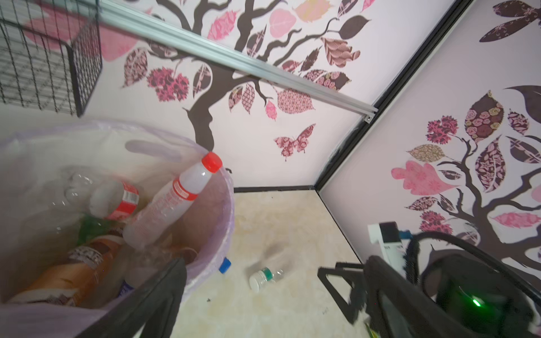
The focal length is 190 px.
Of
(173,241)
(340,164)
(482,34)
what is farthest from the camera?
(340,164)

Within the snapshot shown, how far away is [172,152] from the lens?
13.39 inches

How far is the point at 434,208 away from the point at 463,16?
0.565 meters

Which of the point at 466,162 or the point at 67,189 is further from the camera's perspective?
the point at 466,162

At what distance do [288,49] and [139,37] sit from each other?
0.323m

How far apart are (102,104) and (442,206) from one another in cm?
94.9

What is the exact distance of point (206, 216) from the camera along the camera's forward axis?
1.153 ft

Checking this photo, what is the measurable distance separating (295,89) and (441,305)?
0.489 meters

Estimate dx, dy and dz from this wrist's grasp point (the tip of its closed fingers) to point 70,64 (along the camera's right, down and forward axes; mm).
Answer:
(-215, -146, 106)

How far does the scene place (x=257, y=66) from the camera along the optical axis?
17.52 inches

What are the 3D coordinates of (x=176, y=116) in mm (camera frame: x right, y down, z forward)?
(-252, -107, 488)

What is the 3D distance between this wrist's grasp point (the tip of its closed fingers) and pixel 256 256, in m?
0.516

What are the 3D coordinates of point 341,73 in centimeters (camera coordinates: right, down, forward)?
(21.6, -26.0, 60.0)

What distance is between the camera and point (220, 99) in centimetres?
50.7

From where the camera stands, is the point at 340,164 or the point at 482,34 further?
the point at 340,164

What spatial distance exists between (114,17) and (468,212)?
92.4 cm

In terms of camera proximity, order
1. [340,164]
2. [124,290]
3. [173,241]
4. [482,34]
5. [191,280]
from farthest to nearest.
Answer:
[340,164], [482,34], [173,241], [124,290], [191,280]

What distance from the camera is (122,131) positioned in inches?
11.82

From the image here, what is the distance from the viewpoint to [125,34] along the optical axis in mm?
346

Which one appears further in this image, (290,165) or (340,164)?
(340,164)

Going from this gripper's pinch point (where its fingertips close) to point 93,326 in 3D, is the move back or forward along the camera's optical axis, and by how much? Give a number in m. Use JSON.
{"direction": "back", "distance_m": 0.039}

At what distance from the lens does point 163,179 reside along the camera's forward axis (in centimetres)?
37.1

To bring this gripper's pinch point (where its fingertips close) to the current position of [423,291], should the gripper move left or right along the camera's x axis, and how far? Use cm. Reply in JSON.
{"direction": "right", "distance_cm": 21.7}

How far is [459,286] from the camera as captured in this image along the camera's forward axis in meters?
0.216

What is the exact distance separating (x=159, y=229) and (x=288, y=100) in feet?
1.536

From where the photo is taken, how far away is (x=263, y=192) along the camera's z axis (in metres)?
0.769

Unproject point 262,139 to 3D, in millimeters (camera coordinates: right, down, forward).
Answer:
(-40, -72, 663)
